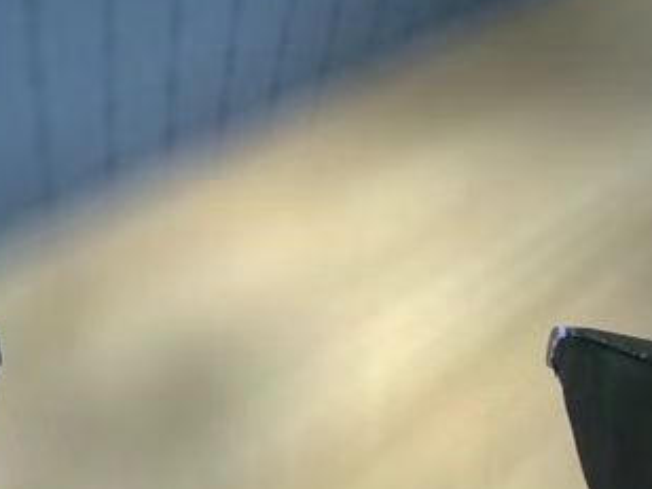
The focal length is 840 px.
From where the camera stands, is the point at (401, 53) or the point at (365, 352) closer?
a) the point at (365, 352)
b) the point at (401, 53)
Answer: a
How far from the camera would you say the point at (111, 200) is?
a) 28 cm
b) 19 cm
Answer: a
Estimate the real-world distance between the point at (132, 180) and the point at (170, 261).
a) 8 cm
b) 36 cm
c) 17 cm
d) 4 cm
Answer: d
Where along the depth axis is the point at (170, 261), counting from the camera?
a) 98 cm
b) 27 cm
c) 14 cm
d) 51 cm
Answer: b
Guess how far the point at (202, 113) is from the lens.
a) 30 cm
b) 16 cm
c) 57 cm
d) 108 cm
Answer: a
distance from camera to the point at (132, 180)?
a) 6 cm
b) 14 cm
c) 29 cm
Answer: c
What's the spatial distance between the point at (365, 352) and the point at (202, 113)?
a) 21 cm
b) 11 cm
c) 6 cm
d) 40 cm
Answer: b
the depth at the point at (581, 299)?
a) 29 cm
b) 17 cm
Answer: a
